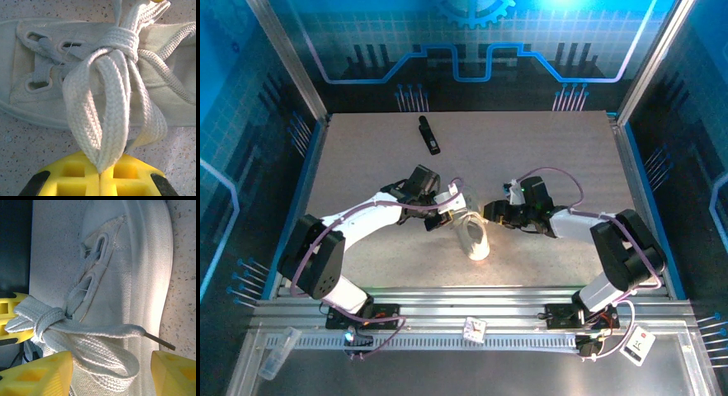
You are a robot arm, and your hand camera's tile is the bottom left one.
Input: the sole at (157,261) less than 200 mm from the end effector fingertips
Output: Yep.
